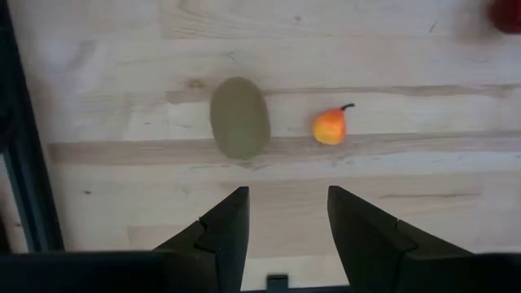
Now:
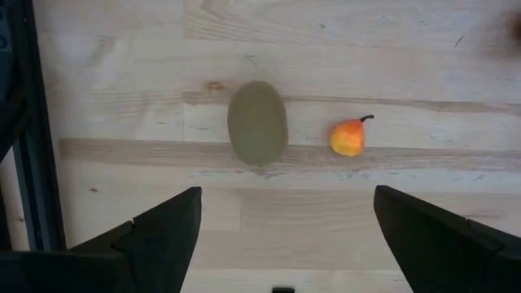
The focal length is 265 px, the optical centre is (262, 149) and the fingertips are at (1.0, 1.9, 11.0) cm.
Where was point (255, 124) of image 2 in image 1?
[235, 120]
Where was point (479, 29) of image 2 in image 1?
[451, 14]
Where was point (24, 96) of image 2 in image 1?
[9, 106]
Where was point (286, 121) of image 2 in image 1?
[267, 115]
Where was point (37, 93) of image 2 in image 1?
[22, 102]
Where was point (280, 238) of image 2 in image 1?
[271, 227]
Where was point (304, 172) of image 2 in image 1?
[290, 163]
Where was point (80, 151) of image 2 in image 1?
[70, 155]
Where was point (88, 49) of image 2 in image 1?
[69, 54]
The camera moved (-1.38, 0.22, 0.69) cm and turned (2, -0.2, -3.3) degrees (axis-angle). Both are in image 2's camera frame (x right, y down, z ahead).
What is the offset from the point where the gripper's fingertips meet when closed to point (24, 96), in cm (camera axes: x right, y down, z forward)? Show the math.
Match in image 1: (9, 106)
Lens distortion: small, but there's too little parallax to triangulate reliably
Depth by eye ≈ 22.5 cm
Right of the camera ≈ -20.6 cm
Down from the camera ≈ -4.6 cm
Offset = (right, down, depth) - fingertips = (-20.6, -4.6, 22.5) - (1.0, 1.9, 11.0) = (-21.6, -6.5, 11.5) cm
If I closed now, would that point be between the fingertips? no
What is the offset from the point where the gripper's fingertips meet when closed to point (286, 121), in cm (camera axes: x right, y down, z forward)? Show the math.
Match in image 1: (267, 115)
Lens distortion: small
With the camera's turn undone = (267, 115) rotated by (-2, 0.2, 3.3) degrees = (270, 125)
Disparity in x = 270 - 286 = -16 px
Pixels from centre = 270 - 262 = 8 px
Depth = (focal length × move right - pixels from centre × move ahead) / disparity = (265 × (-1.38) - 8 × 0.69) / (-16) = (-365.7 - 5.52) / (-16) = -371.22 / (-16) = 23.2 cm
Right of the camera = (x - centre x) × depth / focal length = (286 - 262) × 23.2 / 265 = 2.1 cm
Down from the camera = (y - centre y) × depth / focal length = (121 - 149) × 23.2 / 265 = -2.5 cm
Offset = (right, down, depth) - fingertips = (2.1, -2.5, 23.2) - (1.0, 1.9, 11.0) = (1.1, -4.4, 12.2) cm
If I closed now, would that point be between the fingertips? no
